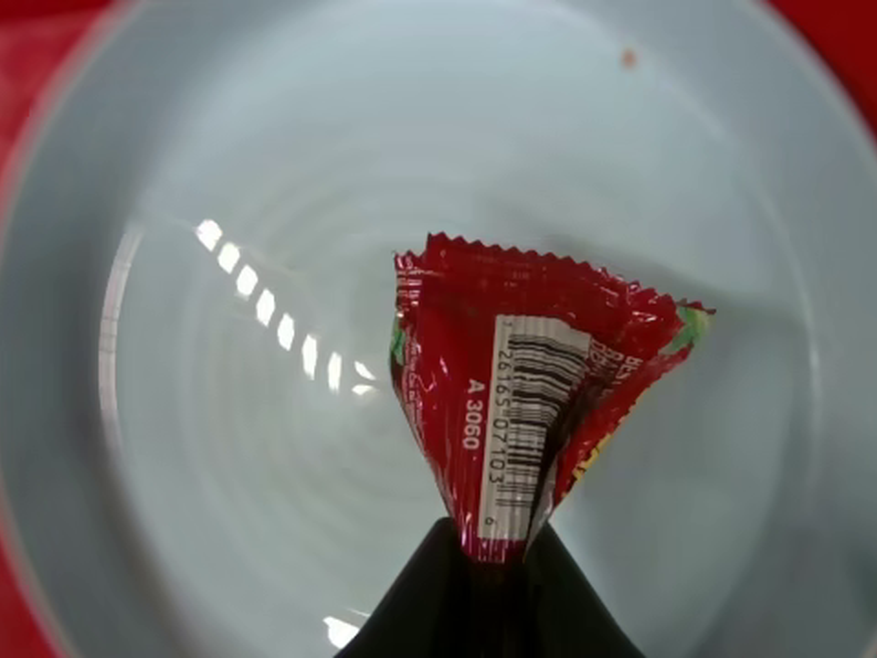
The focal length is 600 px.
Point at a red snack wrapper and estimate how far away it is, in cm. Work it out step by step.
Position in the image: (499, 313)
Opposite edges: (397, 274), (602, 444)
Size in the image = sqrt((602 - 397)**2 + (444 - 274)**2) = 266 px
Actual size ~ 4.4 cm
Distance from the camera = focal length * actual size / size in the image = 600 * 4.4 / 266 = 9.9 cm
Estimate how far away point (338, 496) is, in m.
0.130
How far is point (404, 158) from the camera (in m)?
0.121
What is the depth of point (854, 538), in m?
0.107
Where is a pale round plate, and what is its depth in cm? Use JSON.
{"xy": [629, 136], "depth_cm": 11.0}
